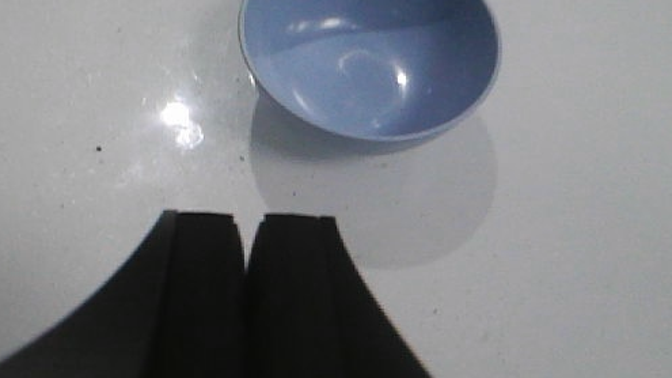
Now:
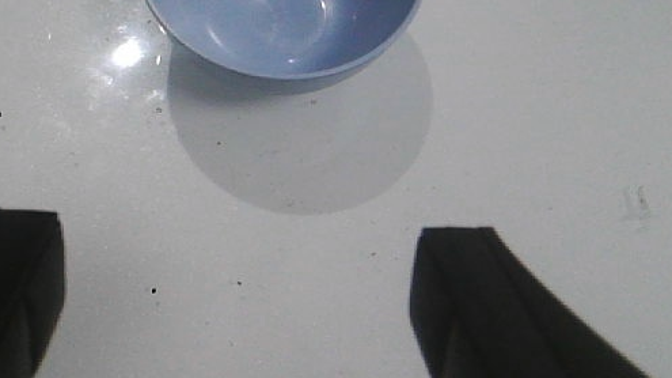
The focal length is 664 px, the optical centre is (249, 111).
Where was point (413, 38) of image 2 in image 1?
[481, 117]
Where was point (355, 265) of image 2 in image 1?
[416, 322]
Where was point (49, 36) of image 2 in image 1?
[149, 85]
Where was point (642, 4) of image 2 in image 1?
out of view
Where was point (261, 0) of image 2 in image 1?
[342, 70]
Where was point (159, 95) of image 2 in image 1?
[242, 146]
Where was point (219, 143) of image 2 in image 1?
[294, 194]
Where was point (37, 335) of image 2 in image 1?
on the gripper
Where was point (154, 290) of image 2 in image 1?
hidden
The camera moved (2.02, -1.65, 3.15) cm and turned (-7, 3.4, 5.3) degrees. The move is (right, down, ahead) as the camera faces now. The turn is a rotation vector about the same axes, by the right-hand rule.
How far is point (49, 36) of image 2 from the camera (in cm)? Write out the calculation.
Same point in image 1: (149, 85)
Lens distortion: small
Without the rotation = (149, 85) rotated by (7, -3.4, -5.3) degrees = (101, 14)
Parallax in x = 101 − 49 = 52 px
Pixels from centre = 101 − 249 = -148 px
Depth = (focal length × move right − pixels from centre × move ahead) ÷ parallax = (664 × 2.02 − (-148) × 3.15) ÷ 52 = (1341.28 − (-466.2)) ÷ 52 = 1807.48 ÷ 52 = 34.8 cm
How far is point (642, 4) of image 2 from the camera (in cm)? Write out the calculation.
Same point in image 1: out of view, so can't triangulate
Depth ≈ 36.9 cm
